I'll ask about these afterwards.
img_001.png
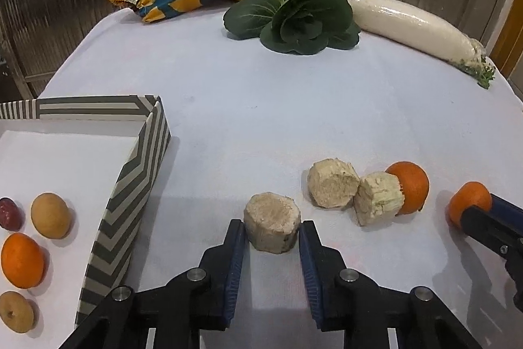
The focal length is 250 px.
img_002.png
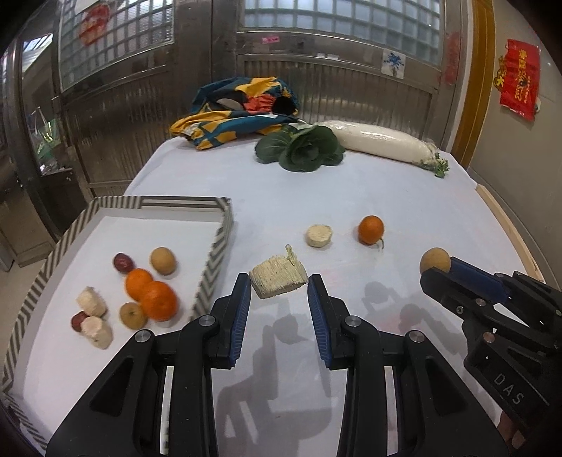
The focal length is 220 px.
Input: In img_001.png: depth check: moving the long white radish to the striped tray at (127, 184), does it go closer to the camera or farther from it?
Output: closer
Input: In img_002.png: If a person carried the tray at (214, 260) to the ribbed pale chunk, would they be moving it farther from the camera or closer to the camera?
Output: closer
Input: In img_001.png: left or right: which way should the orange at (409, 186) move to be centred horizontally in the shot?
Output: left
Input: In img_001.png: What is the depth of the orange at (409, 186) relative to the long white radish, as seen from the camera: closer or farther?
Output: closer
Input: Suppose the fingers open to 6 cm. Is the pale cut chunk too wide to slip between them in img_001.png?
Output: nope
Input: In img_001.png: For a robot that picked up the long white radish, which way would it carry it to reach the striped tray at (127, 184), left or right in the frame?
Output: left
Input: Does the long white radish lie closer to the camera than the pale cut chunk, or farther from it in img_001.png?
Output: farther
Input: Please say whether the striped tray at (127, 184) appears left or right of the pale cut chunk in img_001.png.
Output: left
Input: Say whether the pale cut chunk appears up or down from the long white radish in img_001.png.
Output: down
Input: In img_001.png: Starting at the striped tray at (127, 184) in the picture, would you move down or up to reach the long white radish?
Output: up
